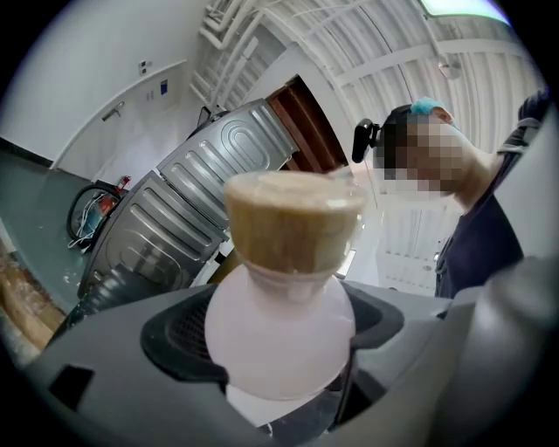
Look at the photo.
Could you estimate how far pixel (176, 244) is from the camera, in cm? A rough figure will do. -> Close to 53 centimeters.
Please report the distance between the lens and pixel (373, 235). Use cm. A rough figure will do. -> Roughly 176 centimeters.
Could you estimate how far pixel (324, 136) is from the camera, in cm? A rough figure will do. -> I'd estimate 140 centimeters.
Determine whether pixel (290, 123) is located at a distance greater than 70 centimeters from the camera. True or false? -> True
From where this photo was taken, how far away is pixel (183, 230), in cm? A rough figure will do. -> I'd say 55 centimeters.
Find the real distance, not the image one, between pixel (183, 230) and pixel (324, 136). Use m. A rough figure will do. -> Looks like 1.71 meters.
